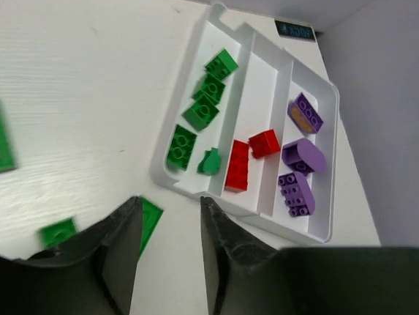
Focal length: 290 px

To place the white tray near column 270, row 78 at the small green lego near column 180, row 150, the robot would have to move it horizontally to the left in the image.
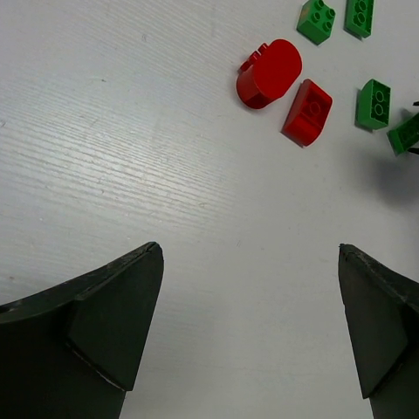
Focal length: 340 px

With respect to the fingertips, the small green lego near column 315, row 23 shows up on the right side of the frame.
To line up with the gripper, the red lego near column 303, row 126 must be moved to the left in this image.
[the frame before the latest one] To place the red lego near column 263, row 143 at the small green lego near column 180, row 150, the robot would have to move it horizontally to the left in the image.
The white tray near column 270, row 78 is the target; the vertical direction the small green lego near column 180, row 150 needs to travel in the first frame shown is up.
